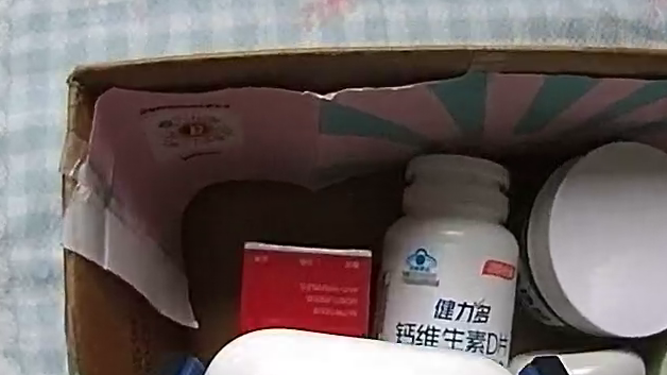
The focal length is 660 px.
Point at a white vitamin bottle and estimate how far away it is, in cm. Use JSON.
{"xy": [448, 258], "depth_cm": 20.7}
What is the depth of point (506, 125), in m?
0.210
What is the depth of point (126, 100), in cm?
16.1
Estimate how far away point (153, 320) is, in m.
0.190
